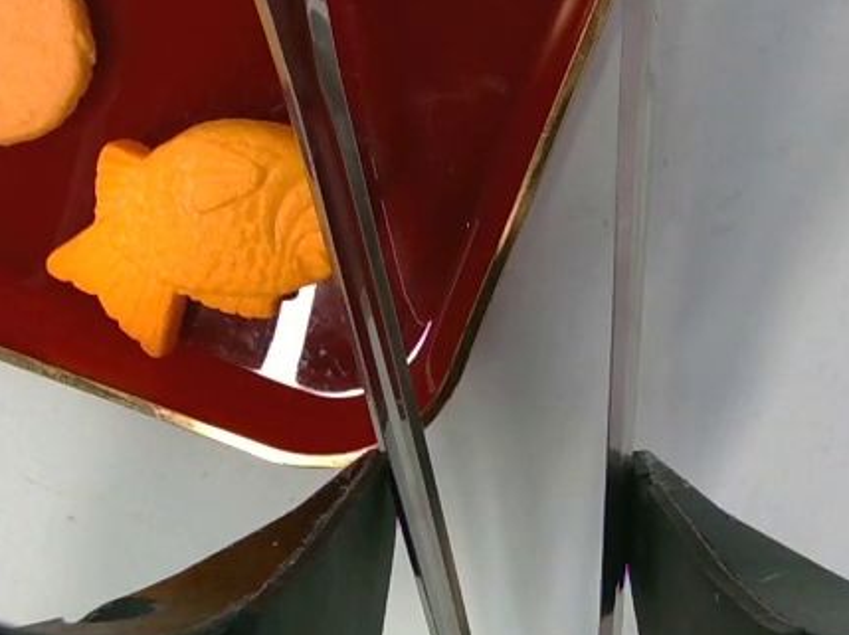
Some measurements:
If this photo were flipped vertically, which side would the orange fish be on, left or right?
left
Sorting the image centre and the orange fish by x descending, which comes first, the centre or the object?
the centre
